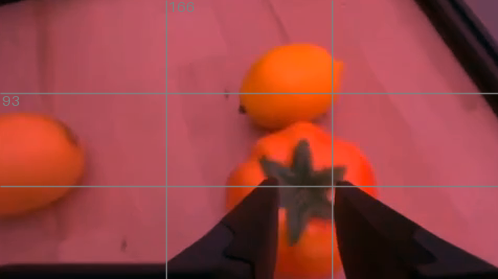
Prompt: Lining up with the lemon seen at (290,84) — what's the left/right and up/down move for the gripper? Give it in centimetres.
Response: Before approaching the lemon seen at (290,84), the arm must first move 0.5 centimetres to the left and 1.5 centimetres up.

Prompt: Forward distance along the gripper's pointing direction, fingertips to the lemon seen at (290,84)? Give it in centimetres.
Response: The approach-axis offset between the TCP and the lemon seen at (290,84) is 9.8 centimetres.

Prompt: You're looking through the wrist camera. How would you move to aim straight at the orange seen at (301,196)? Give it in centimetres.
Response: The gripper is lined up with the orange seen at (301,196) once it moves 0.1 centimetres to the left and 2.4 centimetres down.

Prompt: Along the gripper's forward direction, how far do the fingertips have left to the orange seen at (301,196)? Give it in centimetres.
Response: The approach depth from the fingertips to the orange seen at (301,196) is about 3.7 centimetres.

